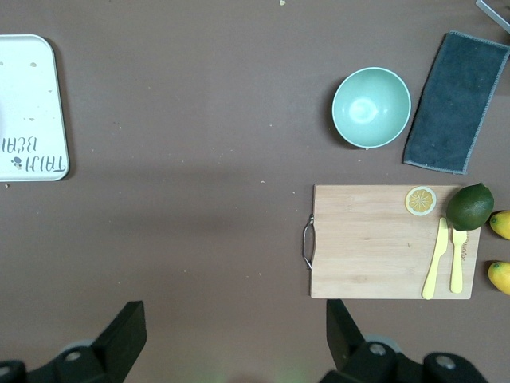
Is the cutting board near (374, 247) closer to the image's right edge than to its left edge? Yes
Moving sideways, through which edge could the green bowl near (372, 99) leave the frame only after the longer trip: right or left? Left
